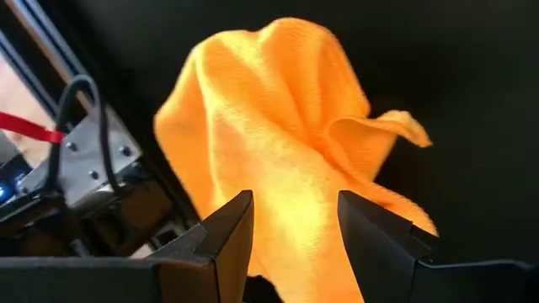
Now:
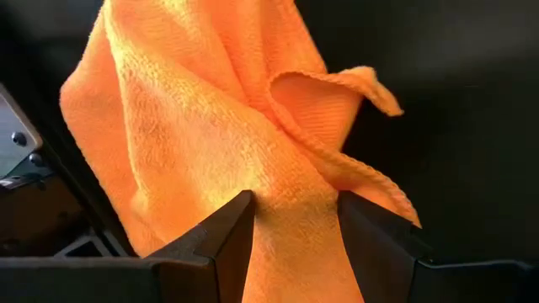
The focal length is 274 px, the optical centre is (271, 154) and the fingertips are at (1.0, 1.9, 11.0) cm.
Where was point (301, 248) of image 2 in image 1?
[338, 259]
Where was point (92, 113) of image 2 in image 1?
[181, 134]
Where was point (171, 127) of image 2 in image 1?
[248, 156]
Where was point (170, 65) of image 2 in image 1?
[252, 115]
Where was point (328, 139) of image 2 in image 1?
[368, 171]
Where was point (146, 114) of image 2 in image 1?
[229, 144]
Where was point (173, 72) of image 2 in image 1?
[254, 121]
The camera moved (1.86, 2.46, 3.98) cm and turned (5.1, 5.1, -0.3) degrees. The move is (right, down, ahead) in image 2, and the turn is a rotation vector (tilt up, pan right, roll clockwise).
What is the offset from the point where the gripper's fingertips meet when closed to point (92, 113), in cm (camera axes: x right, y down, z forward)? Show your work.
In image 1: (181, 134)
Lens distortion: small
Corrected for the turn = (181, 134) rotated by (-5.1, -5.1, 0.3) degrees = (153, 158)
Parallax in x = 153 - 92 = 61 px
Pixels from centre = 153 - 271 = -118 px
Depth = (focal length × move right - pixels from centre × move ahead) / parallax = (274 × 1.86 - (-118) × 3.98) / 61 = (509.64 - (-469.64)) / 61 = 979.28 / 61 = 16.1 cm
Right of the camera ≈ -10.7 cm
Down from the camera ≈ -2.4 cm
From the fingertips = (right, down, depth) - fingertips = (-10.7, -2.4, 16.1) - (1.0, 1.9, 11.0) = (-11.7, -4.3, 5.1) cm
Between the fingers? no
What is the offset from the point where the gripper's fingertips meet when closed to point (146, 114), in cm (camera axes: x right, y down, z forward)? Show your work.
In image 1: (229, 144)
Lens distortion: small
Corrected for the turn = (229, 144) rotated by (-5.1, -5.1, 0.3) degrees = (204, 168)
Parallax in x = 204 - 146 = 58 px
Pixels from centre = 204 - 271 = -67 px
Depth = (focal length × move right - pixels from centre × move ahead) / parallax = (274 × 1.86 - (-67) × 3.98) / 58 = (509.64 - (-266.66)) / 58 = 776.3 / 58 = 13.4 cm
Right of the camera = (x - centre x) × depth / focal length = (146 - 271) × 13.4 / 274 = -6.1 cm
Down from the camera = (y - centre y) × depth / focal length = (114 - 154) × 13.4 / 274 = -2.0 cm
From the fingertips = (right, down, depth) - fingertips = (-6.1, -2.0, 13.4) - (1.0, 1.9, 11.0) = (-7.1, -3.9, 2.4) cm
Between the fingers? no
